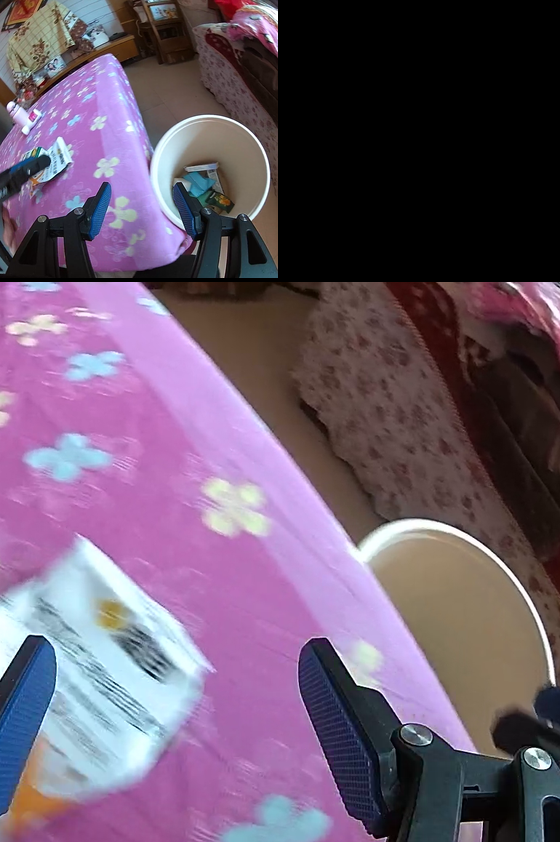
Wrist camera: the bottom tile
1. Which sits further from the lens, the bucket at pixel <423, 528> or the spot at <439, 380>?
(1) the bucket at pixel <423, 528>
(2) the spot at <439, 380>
2
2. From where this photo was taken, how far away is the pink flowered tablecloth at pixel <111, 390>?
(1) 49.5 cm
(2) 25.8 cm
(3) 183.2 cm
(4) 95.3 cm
2
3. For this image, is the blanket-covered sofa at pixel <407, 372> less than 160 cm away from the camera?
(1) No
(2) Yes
2
